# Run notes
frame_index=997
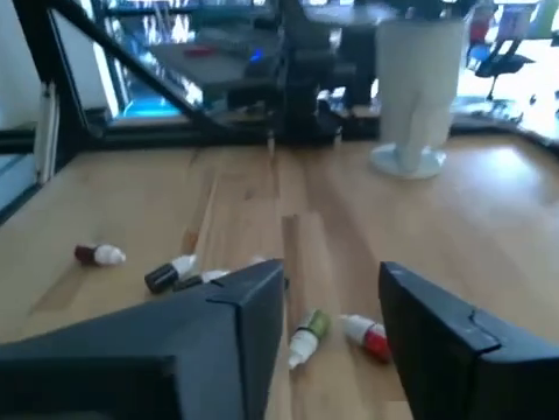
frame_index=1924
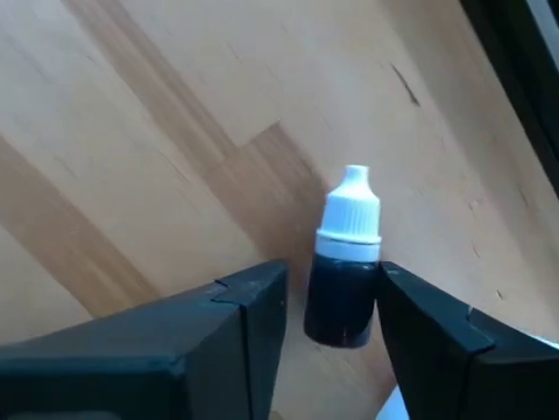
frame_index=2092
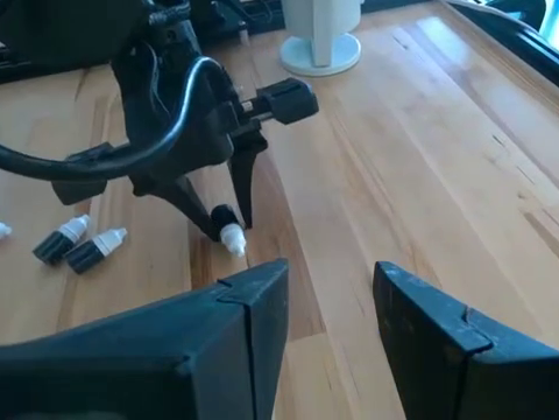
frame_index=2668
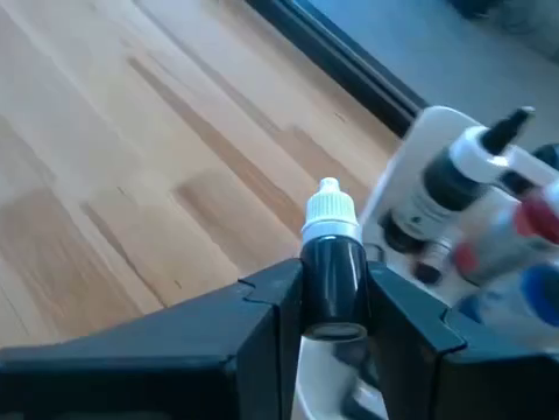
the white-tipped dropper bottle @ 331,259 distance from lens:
9.7 cm
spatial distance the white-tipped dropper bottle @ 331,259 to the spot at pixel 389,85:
27.1 cm
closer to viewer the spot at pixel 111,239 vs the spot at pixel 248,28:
The spot at pixel 111,239
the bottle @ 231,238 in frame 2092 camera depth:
29.9 cm
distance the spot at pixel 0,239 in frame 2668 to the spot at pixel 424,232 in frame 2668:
23.8 cm
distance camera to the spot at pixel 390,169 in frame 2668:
22.2 cm
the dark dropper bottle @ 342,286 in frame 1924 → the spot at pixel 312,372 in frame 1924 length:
3.5 cm
